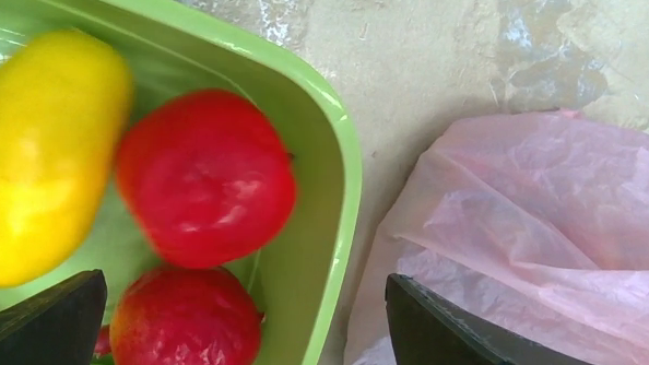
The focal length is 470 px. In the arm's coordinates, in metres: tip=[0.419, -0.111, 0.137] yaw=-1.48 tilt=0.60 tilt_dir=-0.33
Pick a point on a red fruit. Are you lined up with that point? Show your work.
Red fruit: pixel (204, 174)
Spot straight below the gripper: (220, 238)
Error right in the picture ~ -0.005 m
Error up in the picture ~ 0.026 m
Picture right, in the arm's axes = (cos(yaw), sin(yaw)) = (cos(-1.48), sin(-1.48)) = (0.091, -0.996)
Picture up, in the arm's axes = (-sin(yaw), cos(yaw)) = (0.996, 0.091)
Move = error right * picture right + error up * picture up = -0.005 * (0.091, -0.996) + 0.026 * (0.996, 0.091) = (0.025, 0.007) m
New position = tip + move = (0.419, -0.111) + (0.025, 0.007) = (0.444, -0.104) m
Distance to move = sqrt(0.025**2 + 0.007**2) = 0.026 m
Lined up (within 0.02 m)? 0.026 >= 0.02, so no
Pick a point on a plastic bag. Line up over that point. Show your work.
Plastic bag: pixel (549, 223)
Spot straight below the gripper: (220, 238)
Error right in the picture ~ 0.168 m
Error up in the picture ~ -0.010 m (measured in the arm's xy plane; from this camera angle, the point appears above the landing spot)
Picture right, in the arm's axes = (cos(yaw), sin(yaw)) = (cos(-1.48), sin(-1.48)) = (0.091, -0.996)
Picture up, in the arm's axes = (-sin(yaw), cos(yaw)) = (0.996, 0.091)
Move = error right * picture right + error up * picture up = 0.168 * (0.091, -0.996) + (-0.010) * (0.996, 0.091) = (0.005, -0.168) m
New position = tip + move = (0.419, -0.111) + (0.005, -0.168) = (0.424, -0.279) m
Distance to move = sqrt(0.005**2 + (-0.168)**2) = 0.168 m
Lined up before the move (within 0.02 m)? 0.168 >= 0.02, so no
